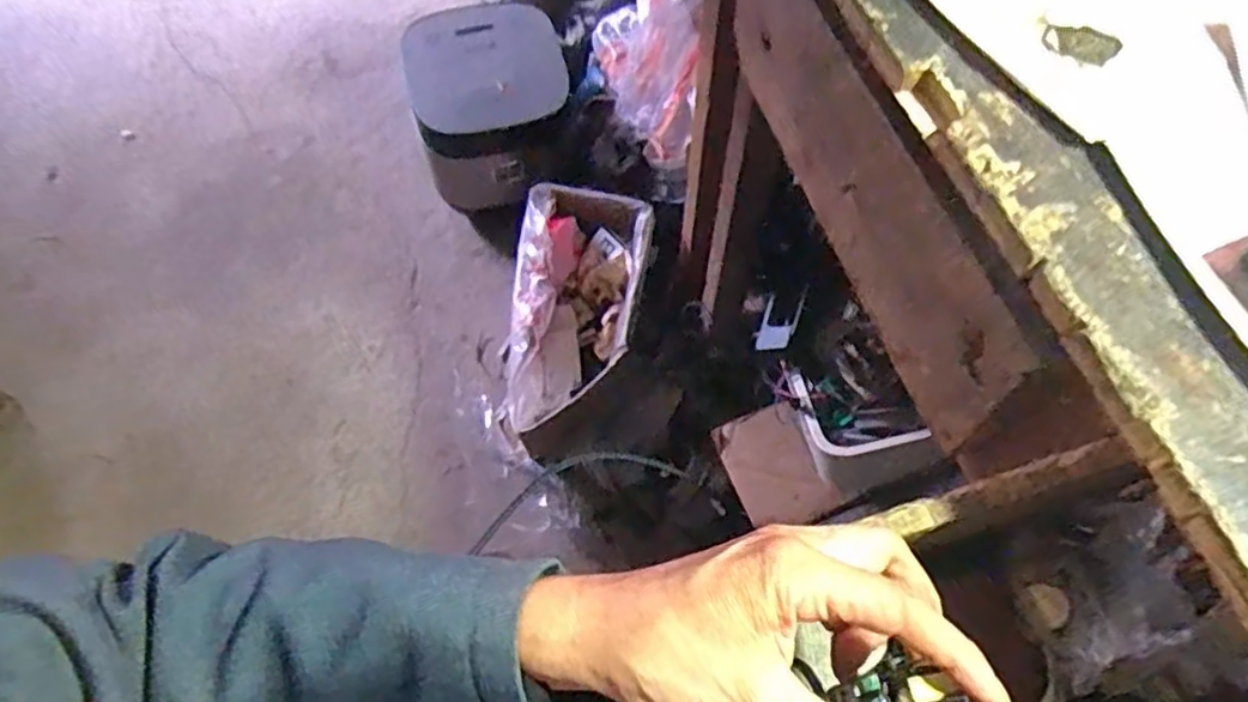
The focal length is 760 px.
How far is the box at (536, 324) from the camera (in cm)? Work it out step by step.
Opposite edges: (569, 187), (518, 436)
Actual size ≈ 37.3 cm
Apparent size = √((569 − 518)² + (436 − 187)²) = 254 px
Depth = focal length × actual size / apparent size = 760 × 37.3 / 254 = 111.6 cm
